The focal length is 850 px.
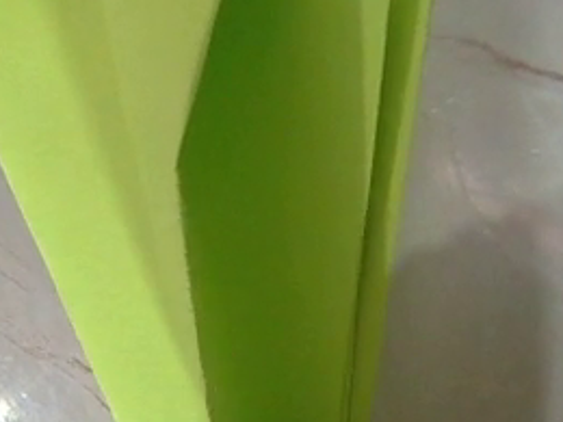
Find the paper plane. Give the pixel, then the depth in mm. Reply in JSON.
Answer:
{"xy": [276, 98], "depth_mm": 82}

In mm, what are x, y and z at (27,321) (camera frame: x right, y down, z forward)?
(-39, 17, 129)

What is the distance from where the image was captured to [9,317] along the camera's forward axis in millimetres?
132

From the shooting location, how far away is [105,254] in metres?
0.111

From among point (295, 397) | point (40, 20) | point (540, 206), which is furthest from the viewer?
point (40, 20)

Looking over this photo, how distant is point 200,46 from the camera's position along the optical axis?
0.289 feet

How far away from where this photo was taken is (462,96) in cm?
6.9

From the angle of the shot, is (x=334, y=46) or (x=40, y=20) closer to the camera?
(x=334, y=46)

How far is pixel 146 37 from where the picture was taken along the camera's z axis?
0.095m

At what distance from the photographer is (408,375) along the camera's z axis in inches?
3.11

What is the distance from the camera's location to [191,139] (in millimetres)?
92

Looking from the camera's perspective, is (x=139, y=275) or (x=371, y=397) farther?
(x=139, y=275)

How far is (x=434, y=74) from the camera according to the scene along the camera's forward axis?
0.070m

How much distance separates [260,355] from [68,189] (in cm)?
3.9

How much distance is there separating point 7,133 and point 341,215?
2.42 inches

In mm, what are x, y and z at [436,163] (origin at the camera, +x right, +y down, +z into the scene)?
(13, -4, 72)

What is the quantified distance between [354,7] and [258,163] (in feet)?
0.065

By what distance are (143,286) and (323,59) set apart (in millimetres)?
44
